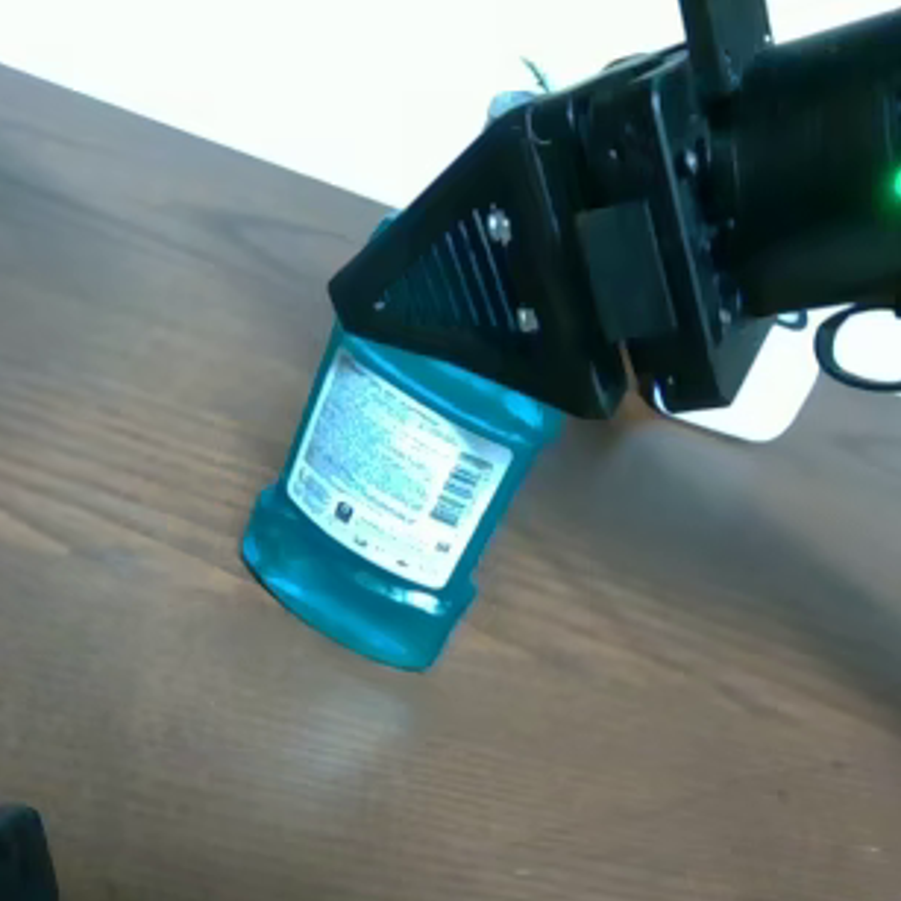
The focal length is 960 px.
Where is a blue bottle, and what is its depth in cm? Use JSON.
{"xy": [421, 438], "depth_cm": 27.0}
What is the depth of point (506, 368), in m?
0.221
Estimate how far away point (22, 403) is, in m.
0.335
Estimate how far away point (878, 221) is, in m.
0.186
